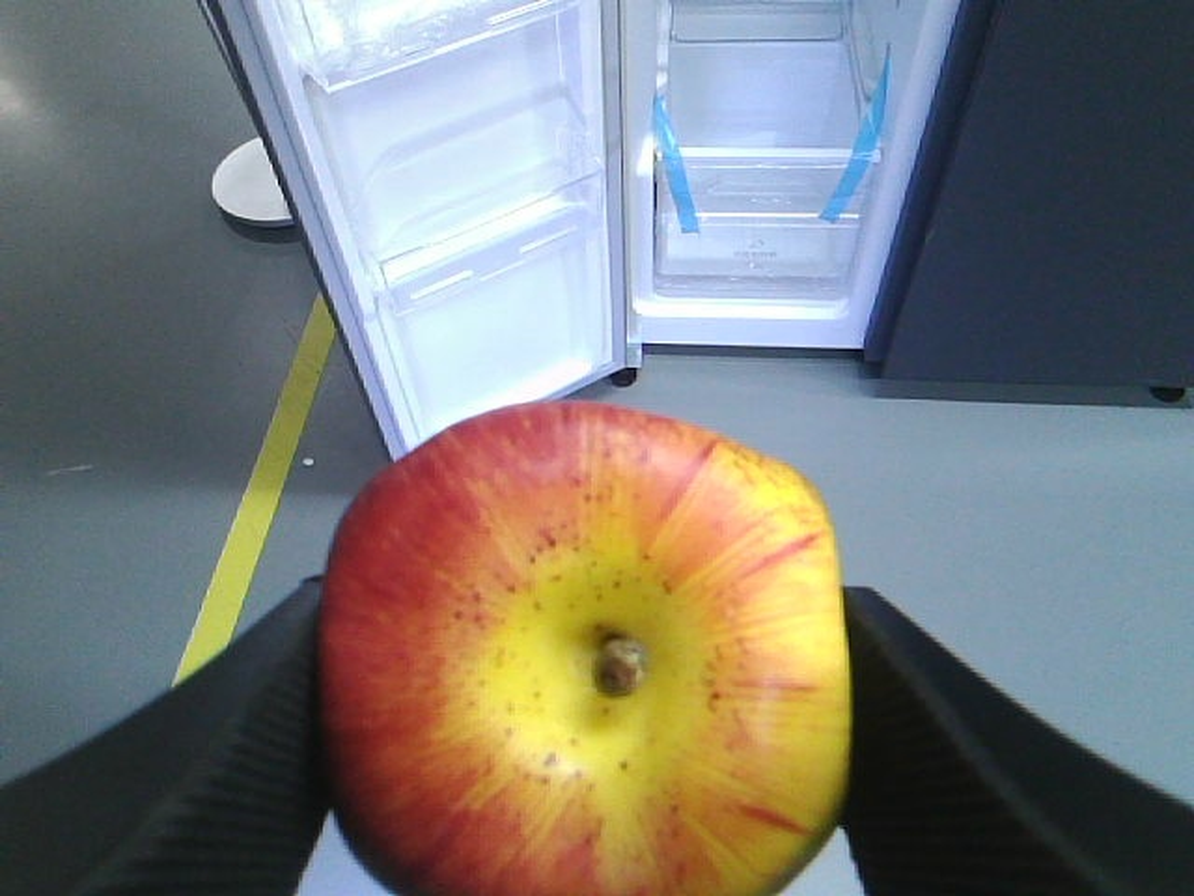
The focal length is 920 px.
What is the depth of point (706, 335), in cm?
144.2
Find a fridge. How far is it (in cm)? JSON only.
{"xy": [536, 187], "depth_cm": 104.8}
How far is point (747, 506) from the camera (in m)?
0.107
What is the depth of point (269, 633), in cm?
10.2
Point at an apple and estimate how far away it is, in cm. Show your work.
Location: (586, 663)
Opposite edges: (319, 648), (846, 648)
Apparent size = 846 - 319 = 527 px
True size ≈ 5.6 cm
Depth = focal length · true size / apparent size = 920 · 5.6 / 527 = 9.8 cm
